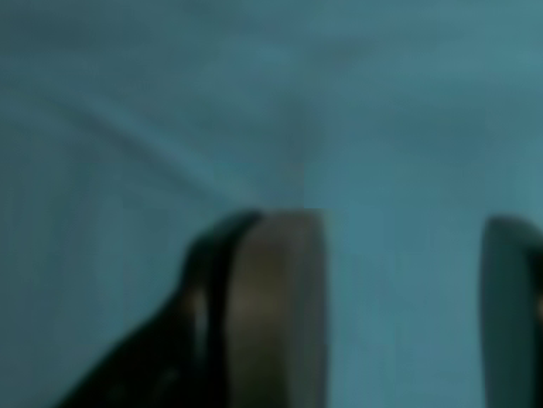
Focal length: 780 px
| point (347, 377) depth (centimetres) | 20.2 |
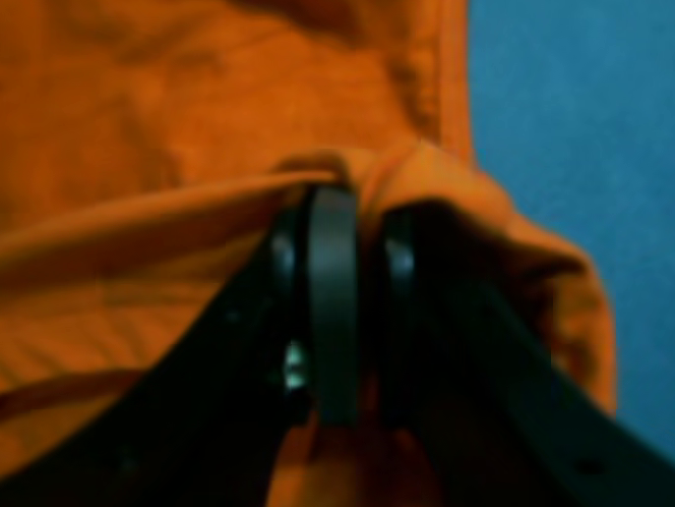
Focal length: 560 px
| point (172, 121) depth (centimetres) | 18.8 |
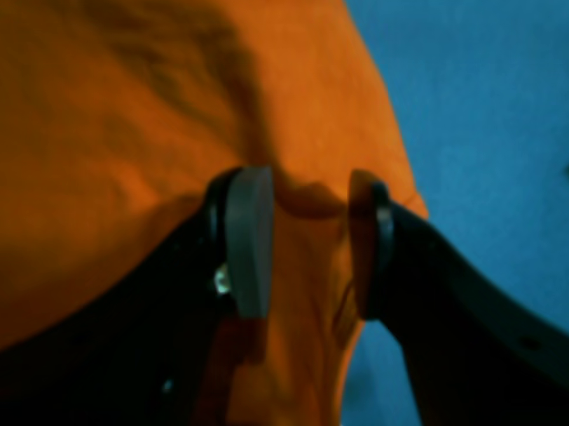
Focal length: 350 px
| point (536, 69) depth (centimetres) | 13.7 |
